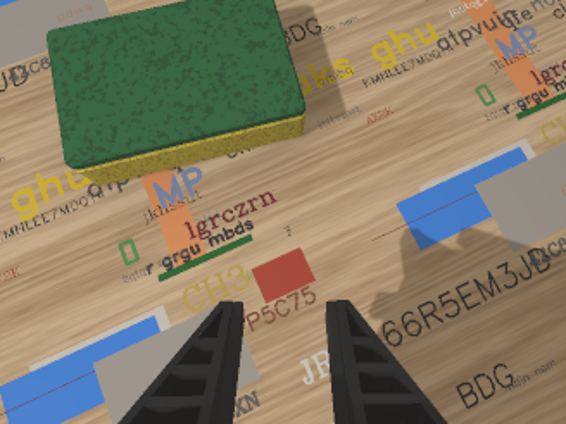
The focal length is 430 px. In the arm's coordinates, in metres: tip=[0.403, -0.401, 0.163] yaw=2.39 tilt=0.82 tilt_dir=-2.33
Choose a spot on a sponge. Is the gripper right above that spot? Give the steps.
Sponge: at (175, 85)
Where the gripper would land if lowered vertically: (287, 308)
Gap right in the picture ≈ -0.044 m
Gap up in the picture ≈ 0.087 m
Picture right, in the arm's axes = (cos(yaw), sin(yaw)) = (cos(2.39), sin(2.39)) = (-0.731, 0.683)
Picture up, in the arm's axes = (-sin(yaw), cos(yaw)) = (-0.683, -0.731)
Move = gap right · picture right + gap up · picture up = -0.044 · (-0.731, 0.683) + 0.087 · (-0.683, -0.731) = (-0.027, -0.094) m
Target = tip + move = (0.403, -0.401) + (-0.027, -0.094) = (0.376, -0.495) m
Length of the move = √((-0.027)² + (-0.094)²) = 0.098 m
Lined up (within 0.02 m)? 0.098 ≥ 0.02, so no
